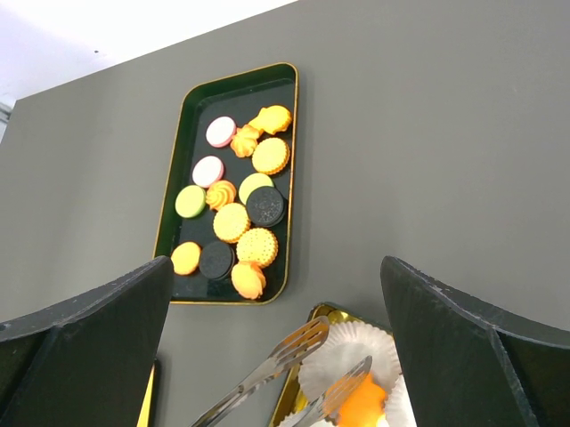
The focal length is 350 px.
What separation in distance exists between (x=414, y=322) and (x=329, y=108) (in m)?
0.359

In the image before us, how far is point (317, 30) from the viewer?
48.2 cm

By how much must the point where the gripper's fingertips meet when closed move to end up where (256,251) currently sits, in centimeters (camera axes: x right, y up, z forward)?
(-2.8, -1.8, 23.6)

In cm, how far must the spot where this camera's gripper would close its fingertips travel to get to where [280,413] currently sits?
21.1

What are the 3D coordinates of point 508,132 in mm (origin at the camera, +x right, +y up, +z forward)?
(218, 81, 336)

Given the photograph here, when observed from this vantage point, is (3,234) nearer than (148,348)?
No

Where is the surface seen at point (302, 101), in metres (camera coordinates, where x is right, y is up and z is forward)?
(0.023, 0.148, 0.450)

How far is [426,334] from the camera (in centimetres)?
10.3

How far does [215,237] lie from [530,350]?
38.8 centimetres

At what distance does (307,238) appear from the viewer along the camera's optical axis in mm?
383

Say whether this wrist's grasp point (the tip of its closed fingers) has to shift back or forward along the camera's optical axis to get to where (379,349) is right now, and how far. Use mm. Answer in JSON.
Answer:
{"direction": "forward", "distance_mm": 154}

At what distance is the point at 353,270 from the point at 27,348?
0.311 meters

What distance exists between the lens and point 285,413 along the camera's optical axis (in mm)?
306

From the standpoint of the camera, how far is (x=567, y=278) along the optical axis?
11.01 inches

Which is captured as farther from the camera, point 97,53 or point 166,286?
point 97,53

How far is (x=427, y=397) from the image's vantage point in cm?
10.3

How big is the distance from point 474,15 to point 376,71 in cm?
12.2

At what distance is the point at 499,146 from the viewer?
13.21 inches

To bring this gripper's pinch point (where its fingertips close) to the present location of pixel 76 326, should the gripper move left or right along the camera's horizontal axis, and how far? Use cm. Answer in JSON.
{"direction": "left", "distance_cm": 4.4}

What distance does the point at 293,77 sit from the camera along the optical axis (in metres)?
0.461

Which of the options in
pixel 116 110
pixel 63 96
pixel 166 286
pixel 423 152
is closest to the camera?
pixel 166 286

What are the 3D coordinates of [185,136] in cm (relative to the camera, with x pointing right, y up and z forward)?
(-14.2, 11.5, 49.9)

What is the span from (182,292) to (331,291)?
18.5cm

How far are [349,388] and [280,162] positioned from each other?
249mm

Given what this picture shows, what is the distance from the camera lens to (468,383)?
0.262ft

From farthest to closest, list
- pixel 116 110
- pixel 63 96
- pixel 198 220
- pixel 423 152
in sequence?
1. pixel 63 96
2. pixel 116 110
3. pixel 198 220
4. pixel 423 152

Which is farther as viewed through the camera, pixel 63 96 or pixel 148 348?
pixel 63 96
